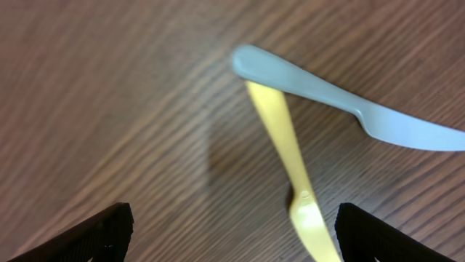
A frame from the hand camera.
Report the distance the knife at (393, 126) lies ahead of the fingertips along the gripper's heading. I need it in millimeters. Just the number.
79

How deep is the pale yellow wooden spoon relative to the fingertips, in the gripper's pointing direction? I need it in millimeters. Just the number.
94

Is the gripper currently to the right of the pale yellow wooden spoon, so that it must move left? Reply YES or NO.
NO.

